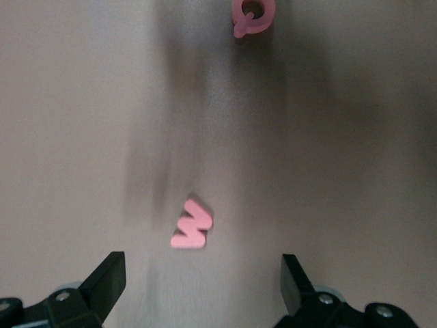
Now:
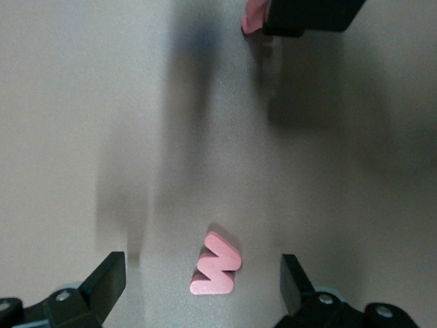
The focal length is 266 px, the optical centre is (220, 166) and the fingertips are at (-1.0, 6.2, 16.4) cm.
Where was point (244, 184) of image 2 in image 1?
[218, 162]
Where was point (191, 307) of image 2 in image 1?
[171, 258]
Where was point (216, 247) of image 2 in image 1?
[193, 210]
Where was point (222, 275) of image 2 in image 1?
[196, 232]
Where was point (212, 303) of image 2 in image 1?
[187, 255]
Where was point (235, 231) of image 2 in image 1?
[209, 200]
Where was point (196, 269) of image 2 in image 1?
[177, 227]
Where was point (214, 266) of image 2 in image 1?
[191, 225]
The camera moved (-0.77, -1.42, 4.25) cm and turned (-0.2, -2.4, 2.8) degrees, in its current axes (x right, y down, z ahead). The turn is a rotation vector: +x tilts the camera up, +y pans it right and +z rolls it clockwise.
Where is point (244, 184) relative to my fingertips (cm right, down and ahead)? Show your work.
Same point in image 1: (218, 162)
Lens distortion: small
Corrected for the turn = (218, 162) rotated by (0.2, 2.4, -2.8) degrees = (229, 161)
Parallax in y = 161 − 184 = -23 px
Pixels from centre = 161 − 166 = -5 px
Depth = (focal length × move down − pixels from centre × move ahead) / parallax = (266 × (-1.42) − (-5) × 4.25) / (-23) = (-377.72 − (-21.25)) / (-23) = -356.47 / (-23) = 15.5 cm
Right of the camera = (x − centre x) × depth / focal length = (244 − 220) × 15.5 / 266 = 1.4 cm
Down from the camera = (y − centre y) × depth / focal length = (184 − 166) × 15.5 / 266 = 1.0 cm
Offset = (right, down, depth) − fingertips = (1.4, 1.0, 15.5) − (-1.0, 6.2, 16.4) = (2.4, -5.2, -0.9) cm
Between the fingers? no
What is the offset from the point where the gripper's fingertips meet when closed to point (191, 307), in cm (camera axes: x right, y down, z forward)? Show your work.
Same point in image 1: (171, 258)
Lens distortion: small
Corrected for the turn = (171, 258) rotated by (0.2, 2.4, -2.8) degrees = (187, 258)
Parallax in y = 258 − 307 = -49 px
Pixels from centre = 258 − 166 = 92 px
Depth = (focal length × move down − pixels from centre × move ahead) / parallax = (266 × (-1.42) − 92 × 4.25) / (-49) = (-377.72 − 391) / (-49) = -768.72 / (-49) = 15.7 cm
Right of the camera = (x − centre x) × depth / focal length = (191 − 220) × 15.7 / 266 = -1.7 cm
Down from the camera = (y − centre y) × depth / focal length = (307 − 166) × 15.7 / 266 = 8.3 cm
Offset = (right, down, depth) − fingertips = (-1.7, 8.3, 15.7) − (-1.0, 6.2, 16.4) = (-0.7, 2.1, -0.7) cm
Between the fingers? no
